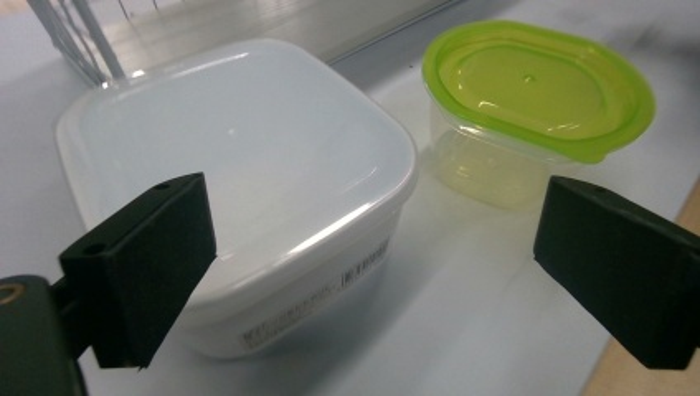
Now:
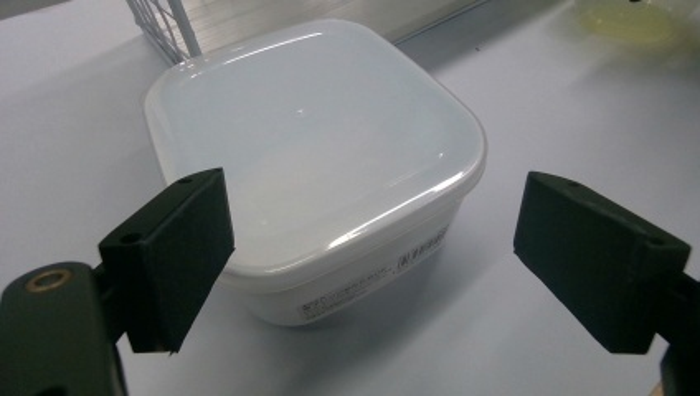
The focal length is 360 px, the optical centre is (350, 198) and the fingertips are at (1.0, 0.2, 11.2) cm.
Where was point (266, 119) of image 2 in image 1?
[196, 141]
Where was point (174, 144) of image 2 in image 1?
[94, 174]
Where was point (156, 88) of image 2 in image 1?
[71, 114]
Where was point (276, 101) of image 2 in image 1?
[206, 122]
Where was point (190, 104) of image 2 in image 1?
[110, 130]
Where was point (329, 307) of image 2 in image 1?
[273, 333]
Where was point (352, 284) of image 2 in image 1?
[295, 306]
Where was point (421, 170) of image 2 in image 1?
[357, 184]
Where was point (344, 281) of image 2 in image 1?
[286, 303]
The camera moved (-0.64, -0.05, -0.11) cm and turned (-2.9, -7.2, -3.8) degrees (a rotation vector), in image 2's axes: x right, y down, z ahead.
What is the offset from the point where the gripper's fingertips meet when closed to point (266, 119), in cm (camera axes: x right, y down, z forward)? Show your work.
Match in image 1: (196, 141)
Lens distortion: small
Corrected for the turn = (196, 141) rotated by (2.9, 7.2, 3.8) degrees = (250, 117)
Shift in x = 250 - 266 = -16 px
Pixels from centre = 250 - 350 = -100 px
Depth = (focal length * move right - pixels from centre * move ahead) / shift = (360 * (-0.64) - (-100) * (-0.11)) / (-16) = (-230.4 - 11) / (-16) = -241.4 / (-16) = 15.1 cm
Right of the camera = (x - centre x) * depth / focal length = (266 - 350) * 15.1 / 360 = -3.5 cm
Down from the camera = (y - centre y) * depth / focal length = (119 - 198) * 15.1 / 360 = -3.3 cm
Offset = (right, down, depth) - fingertips = (-3.5, -3.3, 15.1) - (1.0, 0.2, 11.2) = (-4.5, -3.5, 3.9) cm
Is that point where the fingertips would close? no
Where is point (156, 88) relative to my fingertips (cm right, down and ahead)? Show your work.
Match in image 1: (71, 114)
Lens distortion: small
Corrected for the turn = (71, 114) rotated by (2.9, 7.2, 3.8) degrees = (140, 87)
Shift in x = 140 - 156 = -16 px
Pixels from centre = 140 - 350 = -210 px
Depth = (focal length * move right - pixels from centre * move ahead) / shift = (360 * (-0.64) - (-210) * (-0.11)) / (-16) = (-230.4 - 23.1) / (-16) = -253.5 / (-16) = 15.8 cm
Right of the camera = (x - centre x) * depth / focal length = (156 - 350) * 15.8 / 360 = -8.5 cm
Down from the camera = (y - centre y) * depth / focal length = (88 - 198) * 15.8 / 360 = -4.8 cm
Offset = (right, down, depth) - fingertips = (-8.5, -4.8, 15.8) - (1.0, 0.2, 11.2) = (-9.5, -5.0, 4.6) cm
Is that point where the fingertips would close? no
